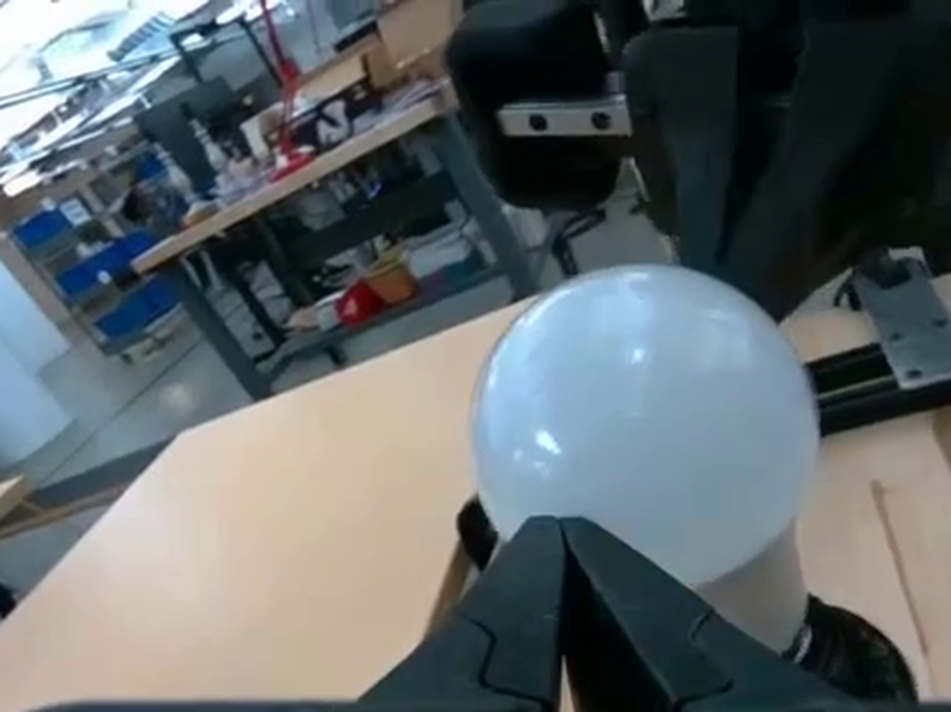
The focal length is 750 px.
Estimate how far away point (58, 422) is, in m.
4.673
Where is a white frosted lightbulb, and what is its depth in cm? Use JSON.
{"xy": [642, 404], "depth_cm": 12.1}
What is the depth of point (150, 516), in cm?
102.2
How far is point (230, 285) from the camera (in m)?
3.093
